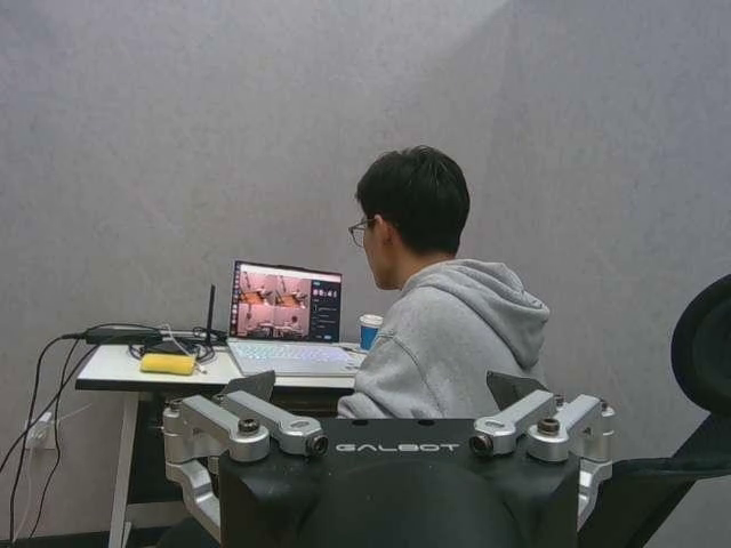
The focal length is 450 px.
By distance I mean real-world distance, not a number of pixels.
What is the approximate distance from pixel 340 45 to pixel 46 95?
90.9 cm

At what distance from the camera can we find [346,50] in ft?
5.042

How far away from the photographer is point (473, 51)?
1.708m

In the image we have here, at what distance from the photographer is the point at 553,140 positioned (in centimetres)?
146.6

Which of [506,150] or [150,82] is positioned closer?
[150,82]

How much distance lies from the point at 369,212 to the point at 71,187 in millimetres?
1012

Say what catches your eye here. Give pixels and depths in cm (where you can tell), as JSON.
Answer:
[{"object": "laptop", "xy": [284, 303], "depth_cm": 135.6}, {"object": "table", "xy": [126, 368], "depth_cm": 99.6}, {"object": "blue cup", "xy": [369, 331]}]

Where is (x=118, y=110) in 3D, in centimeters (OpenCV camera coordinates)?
(-72.0, -49.6, 131.7)

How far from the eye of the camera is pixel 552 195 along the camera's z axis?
1.442 meters

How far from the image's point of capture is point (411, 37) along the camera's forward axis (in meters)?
1.615

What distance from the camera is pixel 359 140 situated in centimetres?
158.7

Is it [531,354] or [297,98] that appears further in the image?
[297,98]

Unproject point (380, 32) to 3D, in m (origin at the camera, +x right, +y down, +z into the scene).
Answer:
(0.070, -0.865, 1.571)

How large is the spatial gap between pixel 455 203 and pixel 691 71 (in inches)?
32.31

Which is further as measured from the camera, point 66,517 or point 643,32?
point 66,517

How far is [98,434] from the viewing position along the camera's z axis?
4.530 feet

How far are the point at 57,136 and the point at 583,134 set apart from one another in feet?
5.081

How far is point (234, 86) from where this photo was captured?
56.03 inches
